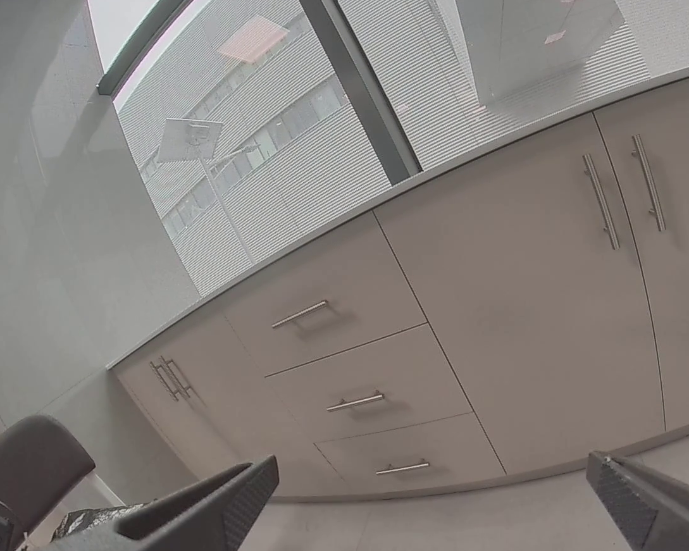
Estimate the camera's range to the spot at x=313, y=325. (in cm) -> 67 cm
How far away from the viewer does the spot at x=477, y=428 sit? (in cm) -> 60 cm
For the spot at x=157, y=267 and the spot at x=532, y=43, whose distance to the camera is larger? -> The spot at x=157, y=267
